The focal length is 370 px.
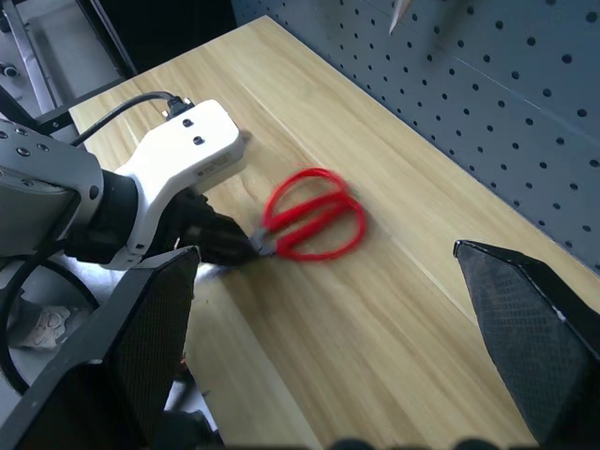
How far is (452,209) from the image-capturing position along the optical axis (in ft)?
1.029

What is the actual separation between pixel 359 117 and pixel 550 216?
19.6cm

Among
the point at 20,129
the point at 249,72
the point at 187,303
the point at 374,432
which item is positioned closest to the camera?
the point at 187,303

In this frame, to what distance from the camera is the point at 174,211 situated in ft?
0.745

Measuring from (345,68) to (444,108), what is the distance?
14.7cm

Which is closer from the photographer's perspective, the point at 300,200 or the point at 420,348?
the point at 420,348

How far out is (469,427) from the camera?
0.775ft

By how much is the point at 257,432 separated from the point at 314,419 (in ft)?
0.130

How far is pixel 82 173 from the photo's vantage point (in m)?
0.192

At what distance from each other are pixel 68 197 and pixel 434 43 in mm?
275

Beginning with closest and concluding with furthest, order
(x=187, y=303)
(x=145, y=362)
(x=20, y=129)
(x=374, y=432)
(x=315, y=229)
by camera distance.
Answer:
(x=145, y=362) → (x=187, y=303) → (x=20, y=129) → (x=374, y=432) → (x=315, y=229)

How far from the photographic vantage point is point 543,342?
6.8 centimetres

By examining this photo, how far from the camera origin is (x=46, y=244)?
0.188m

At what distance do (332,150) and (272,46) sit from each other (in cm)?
19.9

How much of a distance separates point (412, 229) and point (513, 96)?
12.0 centimetres

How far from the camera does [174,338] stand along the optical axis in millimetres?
84

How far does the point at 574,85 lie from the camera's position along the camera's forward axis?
0.706 feet

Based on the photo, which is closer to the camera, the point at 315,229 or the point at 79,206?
the point at 79,206

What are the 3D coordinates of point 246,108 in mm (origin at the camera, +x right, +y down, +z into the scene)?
(-55, -131, 417)

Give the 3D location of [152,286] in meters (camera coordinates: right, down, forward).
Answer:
(-0.029, 0.013, 0.076)

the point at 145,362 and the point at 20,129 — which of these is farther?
the point at 20,129

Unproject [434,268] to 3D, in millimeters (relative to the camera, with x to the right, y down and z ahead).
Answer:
(110, 35, 290)

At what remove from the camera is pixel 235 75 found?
17.80 inches
